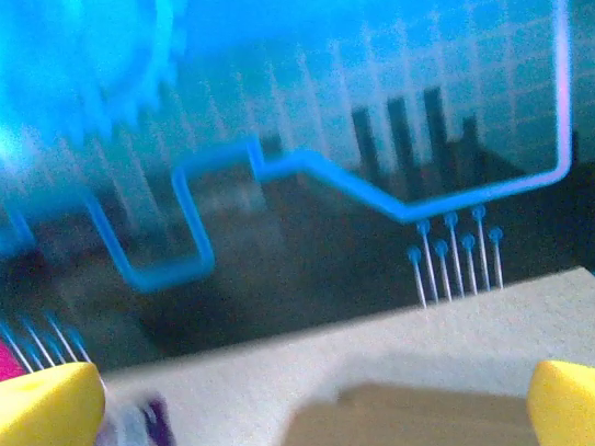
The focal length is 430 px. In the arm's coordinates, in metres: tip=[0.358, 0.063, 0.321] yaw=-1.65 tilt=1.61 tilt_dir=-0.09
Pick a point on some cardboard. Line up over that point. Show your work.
Cardboard: pixel (386, 435)
Spot straight below the gripper: below the image
Offset right in the image ≈ 0.006 m
Offset up in the image ≈ 0.241 m
Image right, in the arm's axes = (cos(yaw), sin(yaw)) = (cos(-1.65), sin(-1.65)) = (-0.079, -0.997)
Image up, in the arm's axes = (-sin(yaw), cos(yaw)) = (0.997, -0.079)
Move = offset right * image right + offset up * image up = 0.006 * (-0.079, -0.997) + 0.241 * (0.997, -0.079) = (0.240, -0.025) m
Target = tip + move = (0.358, 0.063) + (0.240, -0.025) = (0.598, 0.038) m
Distance to move = sqrt(0.240^2 + (-0.025)^2) = 0.241 m
Lined up already (within 0.02 m)? 0.241 >= 0.02, so no
